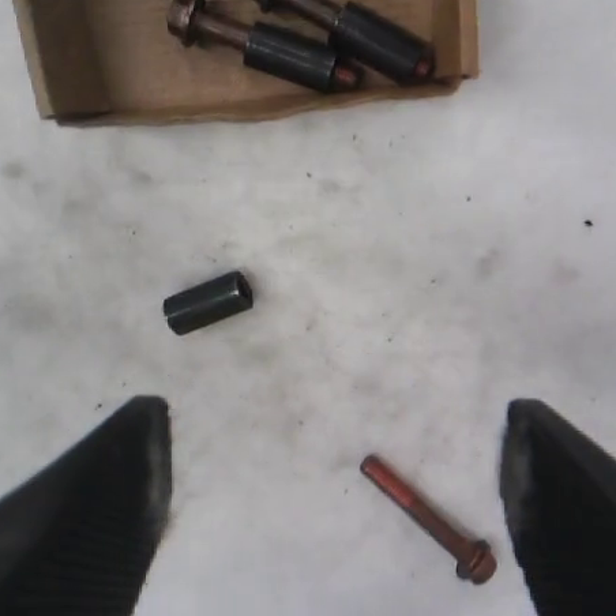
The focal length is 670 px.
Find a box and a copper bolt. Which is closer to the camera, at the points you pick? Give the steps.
Box: at (106, 63), depth: about 27.6 cm
Copper bolt: at (476, 564), depth: about 30.5 cm
Comparison: 27.6 < 30.5
Answer: box
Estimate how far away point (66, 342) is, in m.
0.30
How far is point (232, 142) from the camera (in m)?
0.28
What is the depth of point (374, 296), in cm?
29.3
